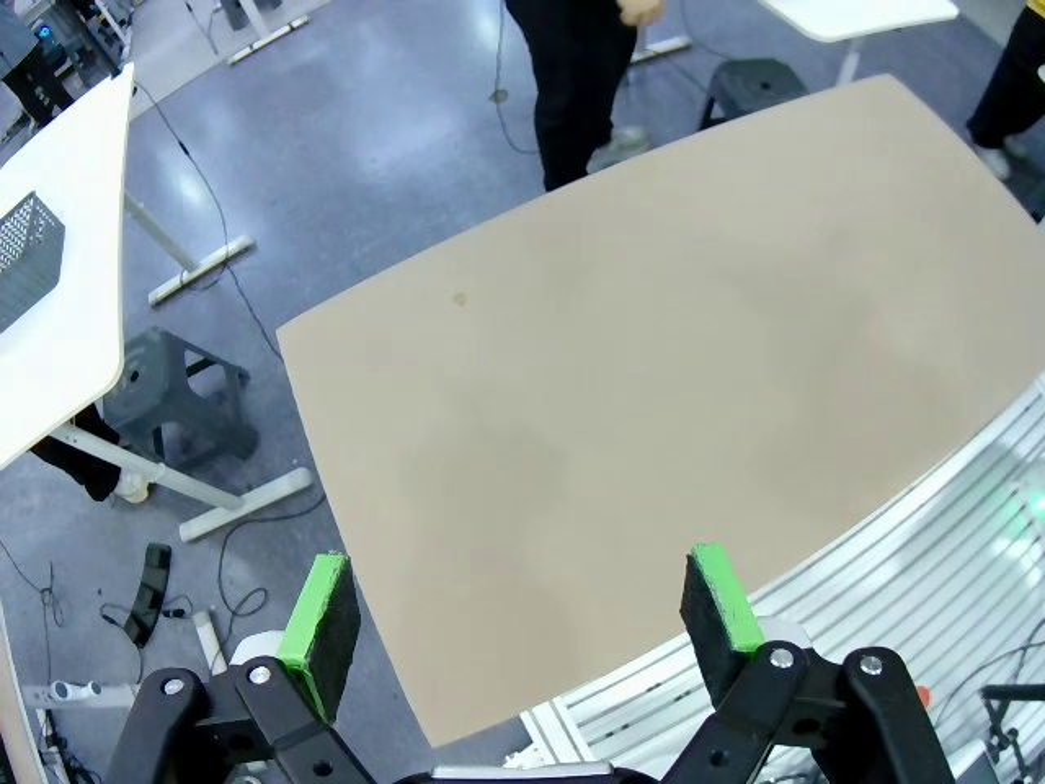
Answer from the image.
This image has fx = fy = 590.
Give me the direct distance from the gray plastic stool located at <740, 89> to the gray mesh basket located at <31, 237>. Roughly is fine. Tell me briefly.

Just about 186 centimeters.

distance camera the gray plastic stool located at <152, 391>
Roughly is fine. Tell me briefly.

It's about 141 centimeters away.

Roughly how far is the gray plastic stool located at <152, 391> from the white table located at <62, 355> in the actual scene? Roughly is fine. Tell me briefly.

It's about 55 centimeters.

